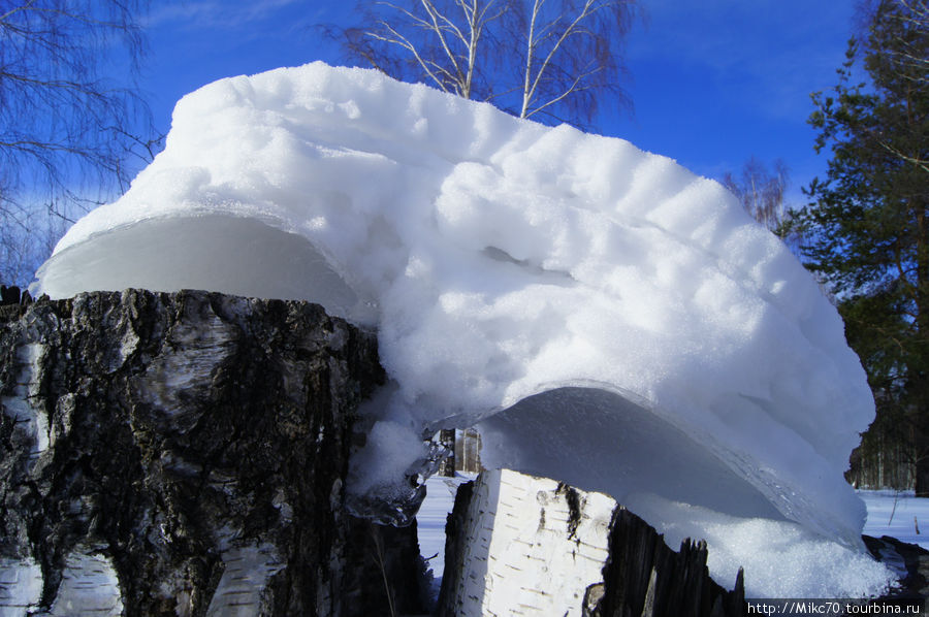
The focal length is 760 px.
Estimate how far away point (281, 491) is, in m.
0.52
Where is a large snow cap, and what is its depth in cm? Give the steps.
Position in the image: (506, 292)
Endpoints: (159, 156), (859, 428)
Apparent span = √((859 - 159)² + (428 - 156)²) = 751 px
Physical span ≈ 62.0 cm
Distance from the camera = focal length · physical span / apparent span = 760 · 62.0 / 751 = 62.7 cm
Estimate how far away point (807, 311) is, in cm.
67.9
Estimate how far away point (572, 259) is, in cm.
62.2
